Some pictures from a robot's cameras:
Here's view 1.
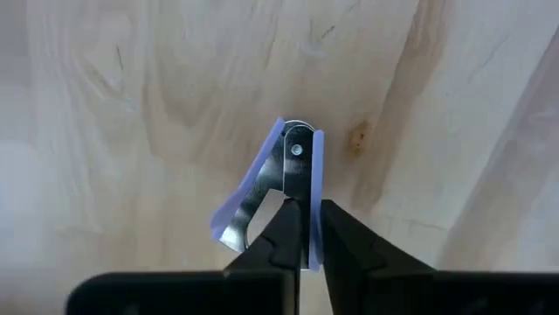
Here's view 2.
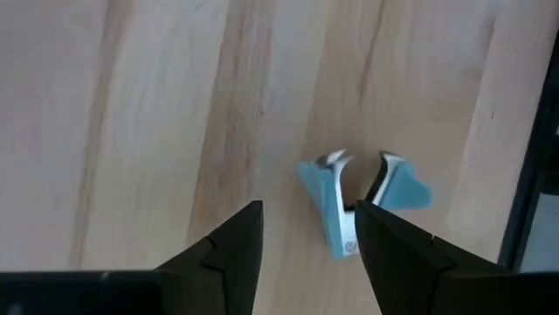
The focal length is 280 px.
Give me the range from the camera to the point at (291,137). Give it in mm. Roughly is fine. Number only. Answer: 134
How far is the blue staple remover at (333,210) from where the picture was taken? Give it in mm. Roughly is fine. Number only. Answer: 123
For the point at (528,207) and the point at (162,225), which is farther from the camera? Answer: point at (528,207)
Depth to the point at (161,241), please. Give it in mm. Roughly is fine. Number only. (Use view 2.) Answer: 127
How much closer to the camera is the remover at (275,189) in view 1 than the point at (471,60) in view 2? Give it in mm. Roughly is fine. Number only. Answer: 44
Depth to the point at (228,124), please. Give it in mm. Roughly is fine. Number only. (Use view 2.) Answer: 128
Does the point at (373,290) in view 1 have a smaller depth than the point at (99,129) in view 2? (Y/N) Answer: Y.
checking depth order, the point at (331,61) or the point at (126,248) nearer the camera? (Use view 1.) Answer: point at (331,61)
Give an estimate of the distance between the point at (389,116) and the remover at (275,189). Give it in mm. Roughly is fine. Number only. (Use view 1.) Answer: 51
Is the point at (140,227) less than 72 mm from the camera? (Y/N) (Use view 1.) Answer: N.
